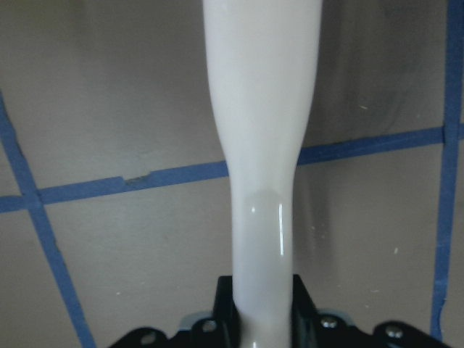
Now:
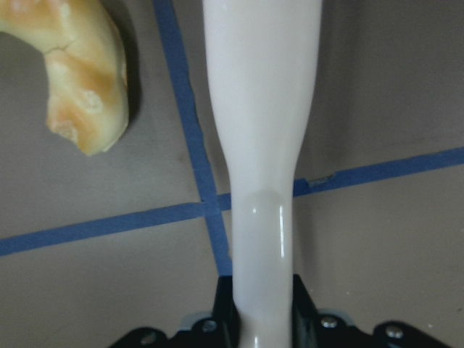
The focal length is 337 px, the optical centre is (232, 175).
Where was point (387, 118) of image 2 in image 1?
[193, 123]
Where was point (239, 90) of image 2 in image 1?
moved
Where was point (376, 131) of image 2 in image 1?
[184, 135]
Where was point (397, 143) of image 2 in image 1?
[206, 148]
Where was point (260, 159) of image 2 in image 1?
moved
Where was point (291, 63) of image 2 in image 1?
moved
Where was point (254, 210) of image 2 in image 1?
moved
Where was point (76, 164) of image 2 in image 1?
out of view
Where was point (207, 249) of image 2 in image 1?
[34, 241]
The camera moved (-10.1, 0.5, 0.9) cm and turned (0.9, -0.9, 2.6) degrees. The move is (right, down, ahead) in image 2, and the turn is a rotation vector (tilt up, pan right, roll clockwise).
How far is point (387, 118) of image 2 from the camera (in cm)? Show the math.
Match in image 1: (193, 123)
Lens distortion: small
Without the rotation = (193, 123) rotated by (-0.9, 0.9, -2.6) degrees = (196, 130)
Parallax in x = 196 - 387 = -191 px
Pixels from centre = 196 - 232 = -36 px
Depth = (focal length * move right - pixels from centre * move ahead) / parallax = (337 * (-10.1) - (-36) * 0.9) / (-191) = (-3403.7 - (-32.4)) / (-191) = -3371.3 / (-191) = 17.7 cm
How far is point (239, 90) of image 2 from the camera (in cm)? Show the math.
Match in image 1: it moved, so can't triangulate
Estimated depth ≈ 11.5 cm
